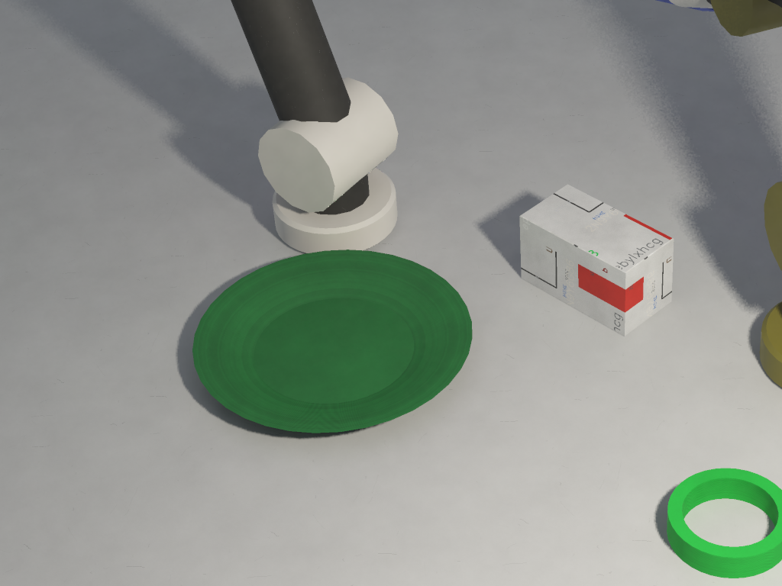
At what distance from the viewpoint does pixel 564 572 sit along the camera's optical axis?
4.819ft

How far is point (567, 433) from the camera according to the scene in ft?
5.222

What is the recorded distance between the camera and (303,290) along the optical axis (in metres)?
1.755

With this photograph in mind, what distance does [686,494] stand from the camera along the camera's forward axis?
1.493 m

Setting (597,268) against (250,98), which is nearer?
(597,268)

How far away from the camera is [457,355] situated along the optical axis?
5.427ft

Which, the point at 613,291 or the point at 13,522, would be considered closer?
the point at 13,522

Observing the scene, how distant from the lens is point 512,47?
2.082 metres

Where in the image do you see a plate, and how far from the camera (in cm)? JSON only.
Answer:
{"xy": [332, 341], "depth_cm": 170.1}

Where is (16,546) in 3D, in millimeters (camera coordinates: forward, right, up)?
(1531, -311, -211)

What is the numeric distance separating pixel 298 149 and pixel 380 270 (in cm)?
13.9

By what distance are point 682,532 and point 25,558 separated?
536 millimetres

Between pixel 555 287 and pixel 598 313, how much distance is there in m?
0.053

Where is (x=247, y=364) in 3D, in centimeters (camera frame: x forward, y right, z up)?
(168.1, -13.1, -6.5)

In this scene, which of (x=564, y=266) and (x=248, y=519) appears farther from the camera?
(x=564, y=266)

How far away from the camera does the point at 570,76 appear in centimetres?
202.8

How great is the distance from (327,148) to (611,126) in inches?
14.43

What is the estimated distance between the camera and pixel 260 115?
2.009 metres
